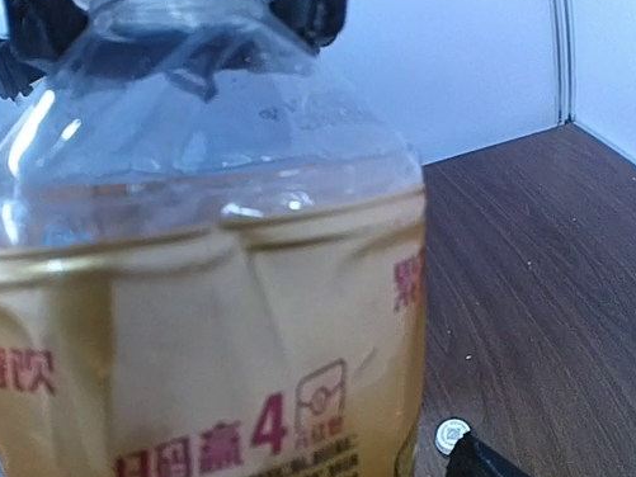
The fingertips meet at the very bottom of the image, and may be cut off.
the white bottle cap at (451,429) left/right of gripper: right
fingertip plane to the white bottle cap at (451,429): 16.7 cm
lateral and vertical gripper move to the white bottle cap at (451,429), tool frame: 16.2 cm to the right, then 18.7 cm down
